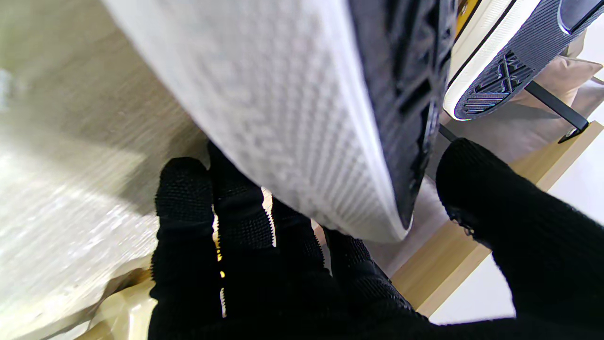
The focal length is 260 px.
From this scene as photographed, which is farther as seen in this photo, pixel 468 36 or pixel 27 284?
pixel 468 36

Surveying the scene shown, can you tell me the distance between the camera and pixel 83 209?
0.08 meters

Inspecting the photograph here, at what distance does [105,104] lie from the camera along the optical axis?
65mm

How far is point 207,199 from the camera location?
8.4 centimetres

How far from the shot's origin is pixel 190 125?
91mm

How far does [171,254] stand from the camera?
7.9 centimetres

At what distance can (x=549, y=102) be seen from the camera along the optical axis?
0.27 meters

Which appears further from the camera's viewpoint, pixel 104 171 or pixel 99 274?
pixel 99 274

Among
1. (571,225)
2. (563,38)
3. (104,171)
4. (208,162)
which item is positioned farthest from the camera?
(563,38)

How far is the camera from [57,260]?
0.09 metres

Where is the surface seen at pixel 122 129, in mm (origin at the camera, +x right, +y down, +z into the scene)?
(-53, -11, 74)

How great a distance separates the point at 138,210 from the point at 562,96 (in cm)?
69.2

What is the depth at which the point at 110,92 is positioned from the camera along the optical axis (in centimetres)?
6.4

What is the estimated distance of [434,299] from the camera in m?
0.25

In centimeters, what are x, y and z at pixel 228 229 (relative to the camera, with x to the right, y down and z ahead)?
(-2.6, 2.0, 8.4)

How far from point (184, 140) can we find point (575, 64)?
2.448 ft

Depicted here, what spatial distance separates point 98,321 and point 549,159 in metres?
0.43

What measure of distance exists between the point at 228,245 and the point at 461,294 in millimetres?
480

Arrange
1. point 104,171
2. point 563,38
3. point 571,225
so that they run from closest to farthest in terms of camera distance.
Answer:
point 571,225 → point 104,171 → point 563,38

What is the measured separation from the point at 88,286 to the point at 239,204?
0.10 meters

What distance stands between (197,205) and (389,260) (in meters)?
0.45

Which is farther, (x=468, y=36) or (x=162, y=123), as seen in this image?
(x=468, y=36)

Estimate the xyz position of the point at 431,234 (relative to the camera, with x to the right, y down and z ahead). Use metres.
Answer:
(0.220, 0.120, 0.461)
